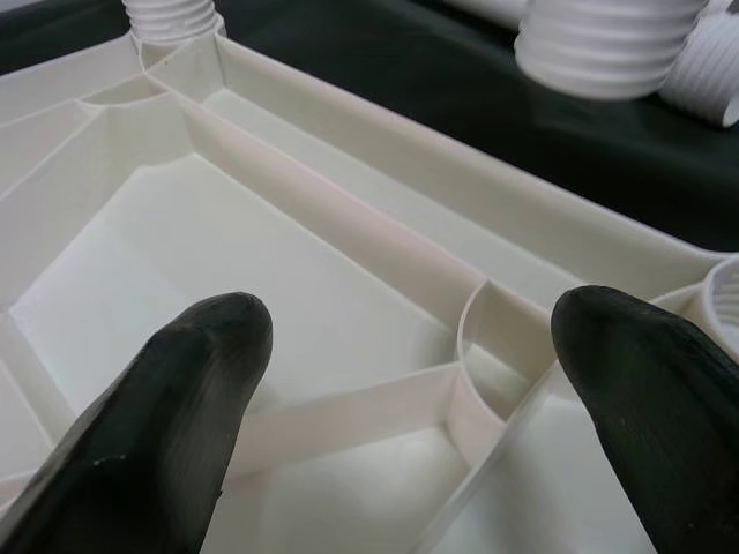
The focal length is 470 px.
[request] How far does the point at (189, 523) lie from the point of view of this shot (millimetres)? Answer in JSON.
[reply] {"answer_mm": 67}
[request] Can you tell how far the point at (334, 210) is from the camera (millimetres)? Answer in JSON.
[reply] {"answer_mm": 186}
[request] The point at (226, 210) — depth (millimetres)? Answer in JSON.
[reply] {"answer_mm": 218}
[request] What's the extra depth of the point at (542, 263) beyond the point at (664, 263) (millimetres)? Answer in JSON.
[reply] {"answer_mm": 36}
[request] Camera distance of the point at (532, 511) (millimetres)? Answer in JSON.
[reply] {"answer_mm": 117}
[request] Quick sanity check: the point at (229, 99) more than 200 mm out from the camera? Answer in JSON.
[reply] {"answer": true}
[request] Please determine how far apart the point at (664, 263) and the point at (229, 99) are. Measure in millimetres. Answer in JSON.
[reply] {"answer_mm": 232}
